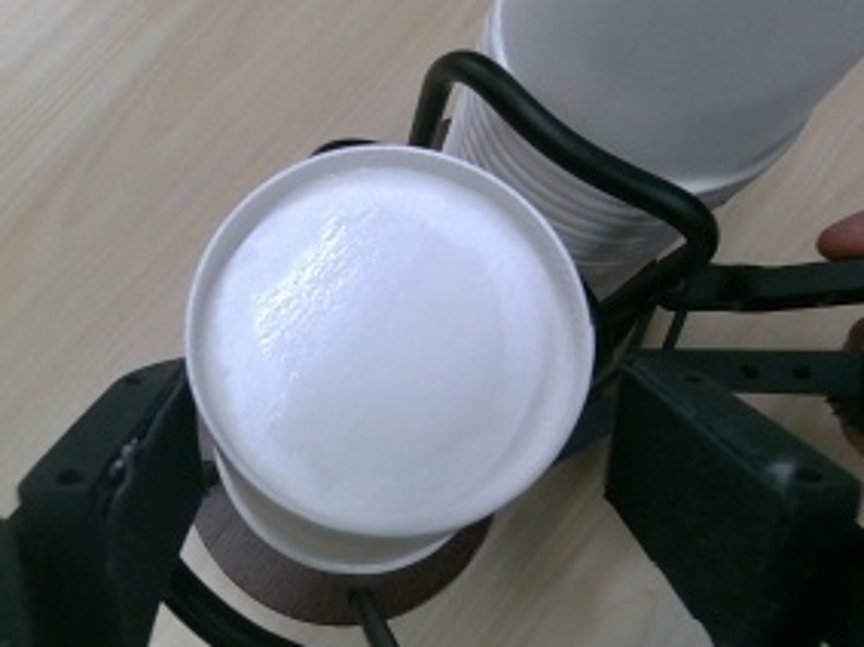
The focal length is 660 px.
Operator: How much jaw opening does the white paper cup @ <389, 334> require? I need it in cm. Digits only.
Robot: 5.7
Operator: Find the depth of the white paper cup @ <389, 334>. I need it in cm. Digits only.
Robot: 9.9
